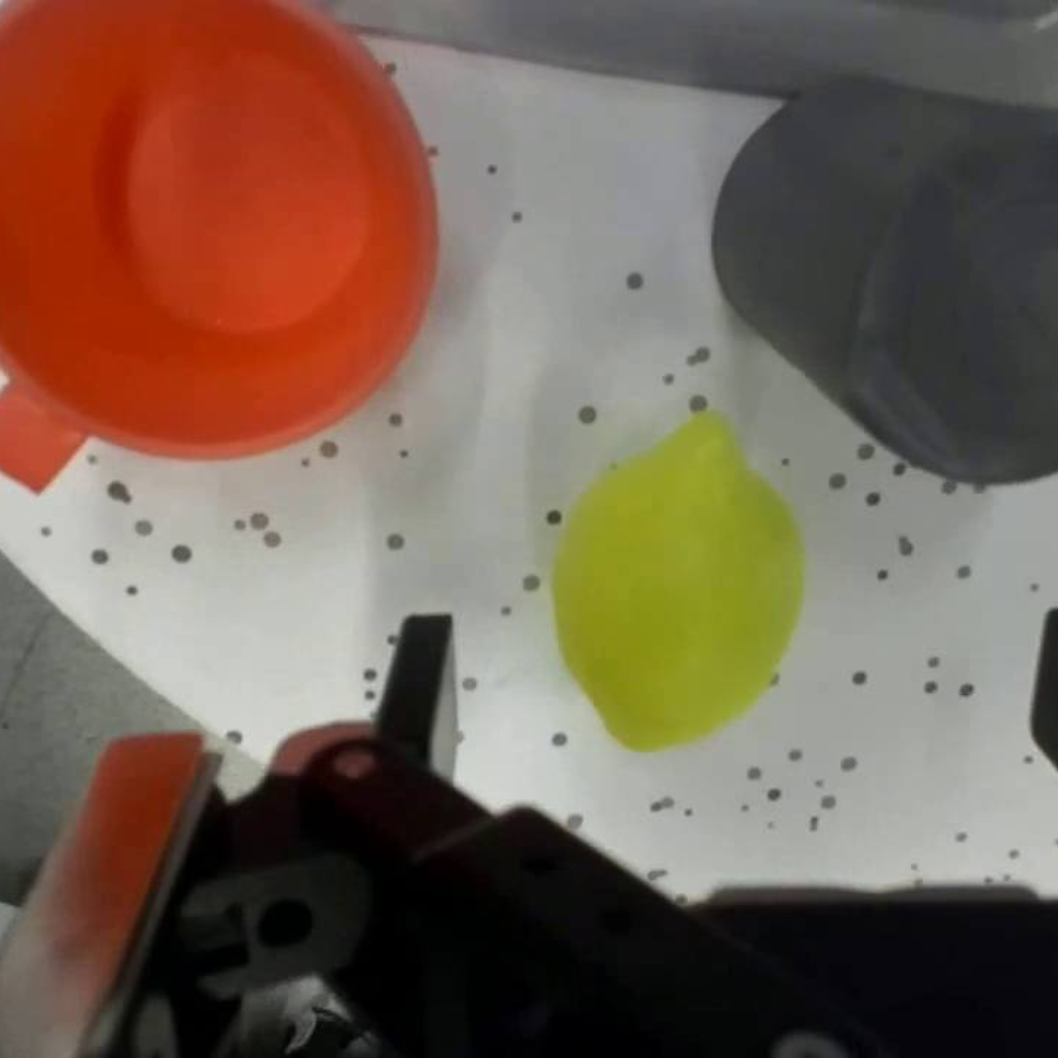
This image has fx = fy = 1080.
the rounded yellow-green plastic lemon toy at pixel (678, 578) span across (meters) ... 0.047
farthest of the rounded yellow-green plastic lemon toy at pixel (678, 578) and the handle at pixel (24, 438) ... rounded yellow-green plastic lemon toy
